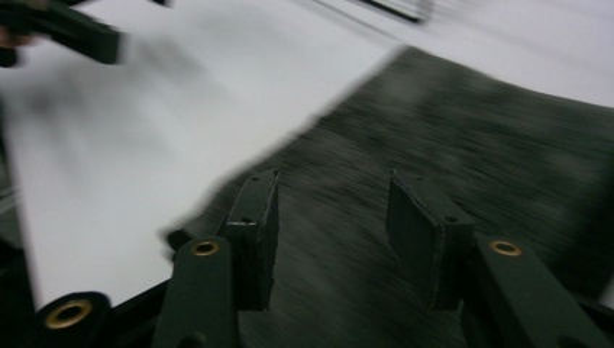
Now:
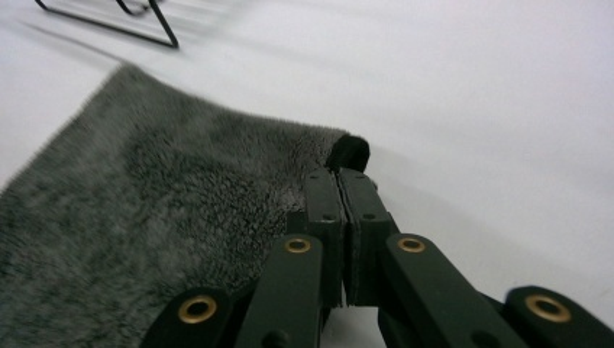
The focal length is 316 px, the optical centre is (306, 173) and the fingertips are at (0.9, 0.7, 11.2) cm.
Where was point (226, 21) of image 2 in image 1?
[466, 6]
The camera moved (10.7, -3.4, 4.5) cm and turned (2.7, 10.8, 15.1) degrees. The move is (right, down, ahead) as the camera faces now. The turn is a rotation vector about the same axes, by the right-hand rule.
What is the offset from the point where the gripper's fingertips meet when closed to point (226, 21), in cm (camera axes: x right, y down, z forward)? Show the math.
In image 1: (466, 6)
Lens distortion: small
Corrected for the turn = (466, 6) rotated by (-2.7, -10.8, -15.1) degrees = (353, 8)
Shift in x = 353 - 226 = 127 px
Pixels from centre = 353 - 306 = 47 px
Depth = (focal length × move right - pixels from centre × move ahead) / shift = (316 × 10.7 - 47 × 4.5) / 127 = (3381.2 - 211.5) / 127 = 3169.7 / 127 = 25.0 cm
Right of the camera ≈ -6.4 cm
Down from the camera ≈ -12.2 cm
From the fingertips = (right, down, depth) - fingertips = (-6.4, -12.2, 25.0) - (0.9, 0.7, 11.2) = (-7.3, -12.9, 13.8) cm
Between the fingers? no
